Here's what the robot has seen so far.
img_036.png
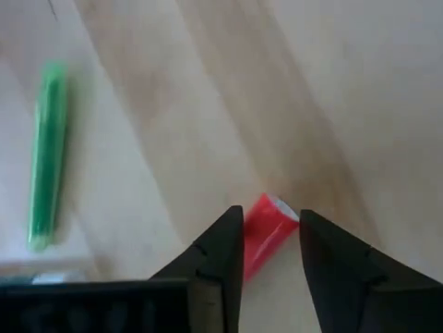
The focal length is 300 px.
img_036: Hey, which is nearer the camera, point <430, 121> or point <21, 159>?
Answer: point <430, 121>
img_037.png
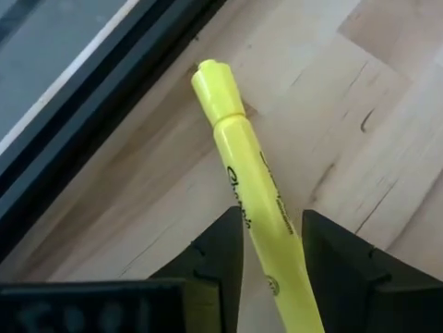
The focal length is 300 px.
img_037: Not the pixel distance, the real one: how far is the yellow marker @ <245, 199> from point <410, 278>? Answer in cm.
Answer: 6.7 cm
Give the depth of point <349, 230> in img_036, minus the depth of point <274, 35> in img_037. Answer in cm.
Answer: -2.8 cm
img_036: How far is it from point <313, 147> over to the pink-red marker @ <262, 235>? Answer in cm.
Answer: 4.2 cm
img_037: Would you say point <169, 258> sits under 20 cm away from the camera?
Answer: yes
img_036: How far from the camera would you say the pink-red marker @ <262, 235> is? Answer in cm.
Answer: 11.9 cm
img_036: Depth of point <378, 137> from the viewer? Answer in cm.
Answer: 11.3 cm
